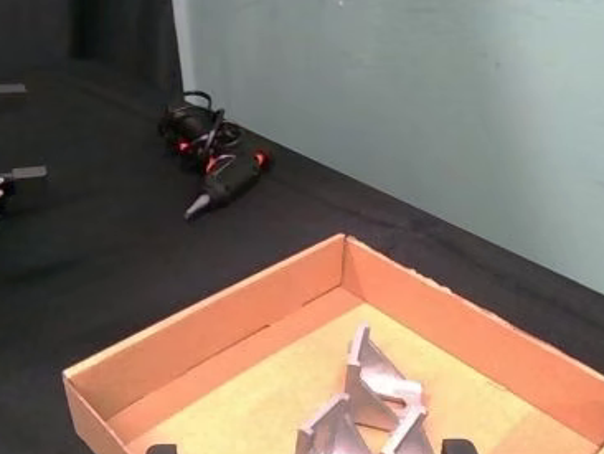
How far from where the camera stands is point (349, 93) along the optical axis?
3.029ft

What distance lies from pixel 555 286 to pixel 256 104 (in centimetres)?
71.8

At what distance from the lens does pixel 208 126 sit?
573 mm

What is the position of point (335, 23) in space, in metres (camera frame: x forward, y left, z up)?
(0.898, -0.046, 0.278)

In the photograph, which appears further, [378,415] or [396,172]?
[396,172]

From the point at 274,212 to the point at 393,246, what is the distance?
101 mm

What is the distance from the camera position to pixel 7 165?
0.572 m

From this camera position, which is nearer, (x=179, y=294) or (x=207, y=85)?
(x=179, y=294)

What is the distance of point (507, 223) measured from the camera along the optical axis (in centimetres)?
80.8

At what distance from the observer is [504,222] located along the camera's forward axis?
0.809 m

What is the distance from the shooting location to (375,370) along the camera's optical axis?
0.351m

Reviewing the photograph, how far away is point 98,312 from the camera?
0.406 metres

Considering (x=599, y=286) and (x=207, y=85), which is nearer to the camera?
(x=599, y=286)

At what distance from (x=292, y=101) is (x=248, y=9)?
162 mm

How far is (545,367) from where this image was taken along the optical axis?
0.347 m

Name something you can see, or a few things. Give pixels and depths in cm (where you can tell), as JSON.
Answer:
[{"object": "angle irons", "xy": [370, 451]}, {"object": "box", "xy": [215, 329], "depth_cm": 37.0}]

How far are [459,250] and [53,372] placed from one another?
0.962ft

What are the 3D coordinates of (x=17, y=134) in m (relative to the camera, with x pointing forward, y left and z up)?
(0.632, 0.284, 0.092)
